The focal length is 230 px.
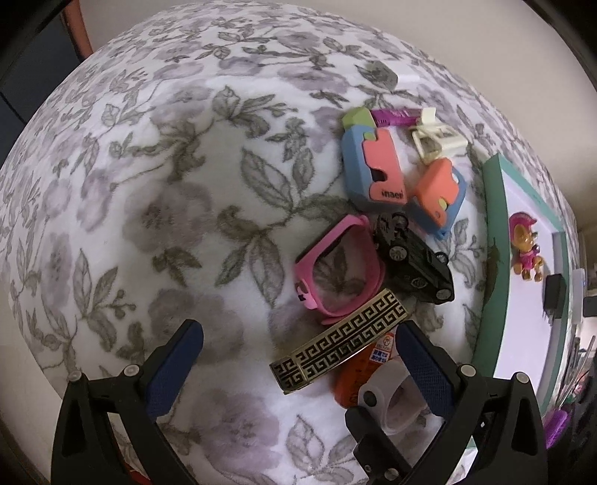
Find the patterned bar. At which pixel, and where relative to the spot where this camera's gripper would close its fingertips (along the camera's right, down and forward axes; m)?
(341, 341), offset (0.023, 0.010, -0.018)

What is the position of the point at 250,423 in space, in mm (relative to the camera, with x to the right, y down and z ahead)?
(-30, 107, 116)

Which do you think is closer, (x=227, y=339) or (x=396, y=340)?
(x=396, y=340)

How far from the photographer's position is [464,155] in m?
0.187

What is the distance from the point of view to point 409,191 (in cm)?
16.4

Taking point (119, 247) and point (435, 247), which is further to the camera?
point (435, 247)

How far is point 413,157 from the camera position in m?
0.173

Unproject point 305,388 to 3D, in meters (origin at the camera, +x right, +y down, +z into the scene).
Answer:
(0.005, 0.082, 0.126)

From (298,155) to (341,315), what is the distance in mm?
116

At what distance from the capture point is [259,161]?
0.153 m

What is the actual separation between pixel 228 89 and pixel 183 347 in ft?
0.705

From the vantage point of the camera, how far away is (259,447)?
11.2cm

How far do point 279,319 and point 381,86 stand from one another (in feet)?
0.849

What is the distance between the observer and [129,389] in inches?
2.02

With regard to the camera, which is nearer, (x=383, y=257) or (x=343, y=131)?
(x=383, y=257)

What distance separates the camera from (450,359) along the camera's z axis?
0.227 feet

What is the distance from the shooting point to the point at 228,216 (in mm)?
143

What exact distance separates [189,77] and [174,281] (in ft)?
0.710
